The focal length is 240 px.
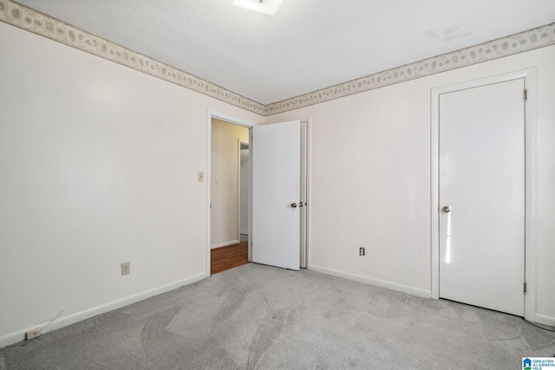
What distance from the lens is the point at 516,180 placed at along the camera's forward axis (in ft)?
6.89

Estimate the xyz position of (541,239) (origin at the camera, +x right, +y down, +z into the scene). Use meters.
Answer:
(2.20, 0.45, 2.01)

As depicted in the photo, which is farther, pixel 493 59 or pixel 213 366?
pixel 493 59

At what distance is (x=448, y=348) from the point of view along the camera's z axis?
5.58 ft

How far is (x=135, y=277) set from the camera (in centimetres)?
238

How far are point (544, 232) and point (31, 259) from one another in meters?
4.06

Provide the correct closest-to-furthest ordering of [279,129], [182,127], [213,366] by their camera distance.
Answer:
[213,366], [182,127], [279,129]

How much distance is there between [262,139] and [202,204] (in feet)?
4.31

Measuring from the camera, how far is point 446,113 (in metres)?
2.41

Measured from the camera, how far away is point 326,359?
159 centimetres

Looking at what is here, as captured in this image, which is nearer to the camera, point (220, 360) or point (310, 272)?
point (220, 360)

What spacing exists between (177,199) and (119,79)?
1.30 metres

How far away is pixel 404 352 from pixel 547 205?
1691 millimetres

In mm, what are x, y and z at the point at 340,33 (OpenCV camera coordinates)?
(533, -1287, 2045)

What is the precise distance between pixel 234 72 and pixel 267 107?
3.94ft

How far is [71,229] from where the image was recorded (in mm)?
1994

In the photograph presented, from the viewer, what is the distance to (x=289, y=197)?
3.39 meters

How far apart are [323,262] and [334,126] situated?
182 cm

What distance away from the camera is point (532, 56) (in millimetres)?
2051

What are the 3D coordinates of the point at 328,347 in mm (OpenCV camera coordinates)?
(359, 1153, 1705)

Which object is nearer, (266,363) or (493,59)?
(266,363)

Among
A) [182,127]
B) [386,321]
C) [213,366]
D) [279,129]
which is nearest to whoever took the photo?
[213,366]

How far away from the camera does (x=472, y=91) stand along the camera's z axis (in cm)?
229
